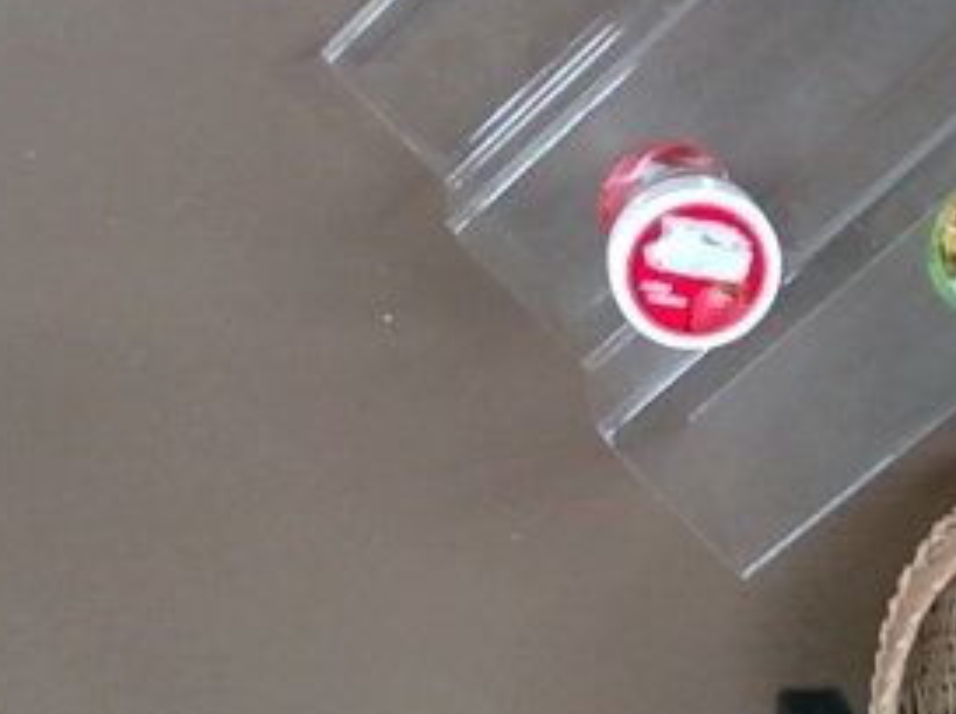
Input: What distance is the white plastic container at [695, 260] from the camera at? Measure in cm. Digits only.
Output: 39.2
